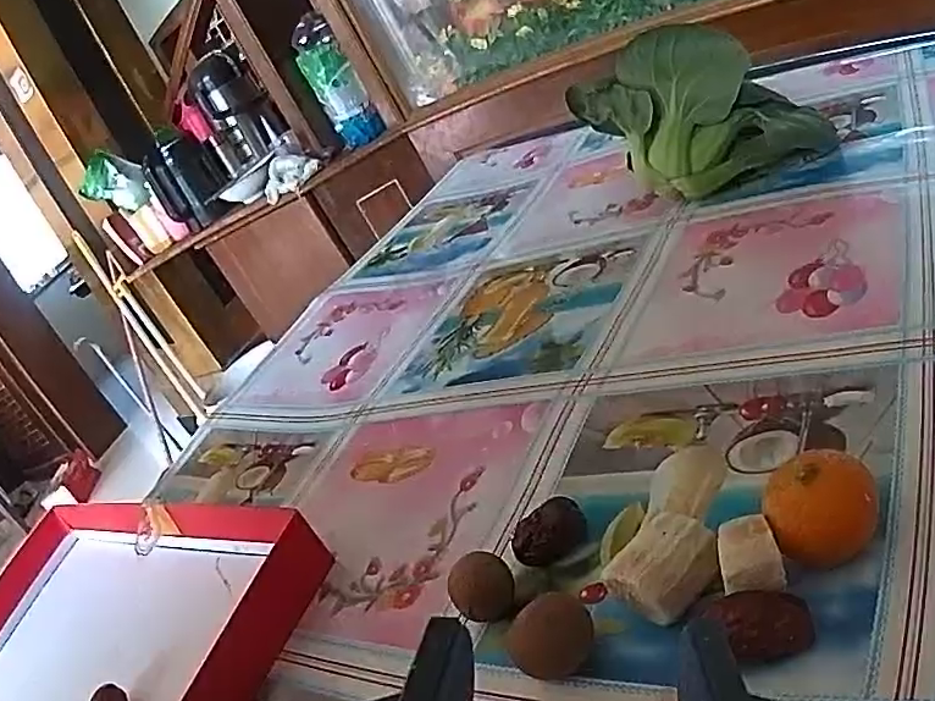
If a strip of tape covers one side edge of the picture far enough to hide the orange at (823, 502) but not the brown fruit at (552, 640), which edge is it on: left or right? right
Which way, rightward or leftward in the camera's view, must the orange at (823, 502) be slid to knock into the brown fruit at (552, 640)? leftward
